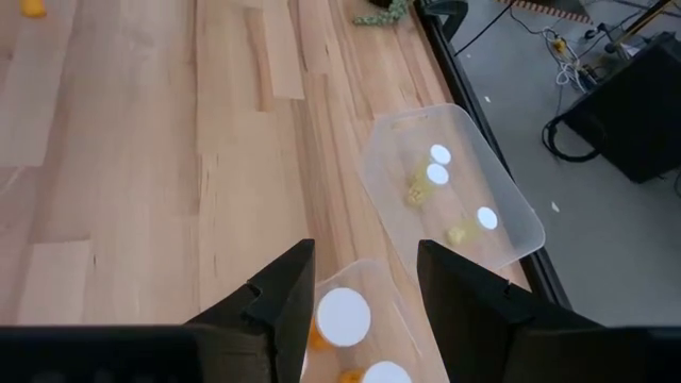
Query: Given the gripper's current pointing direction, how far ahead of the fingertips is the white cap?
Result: 5.0 inches
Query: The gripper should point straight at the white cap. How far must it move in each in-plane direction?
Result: left by 0.2 inches, then down by 5.3 inches
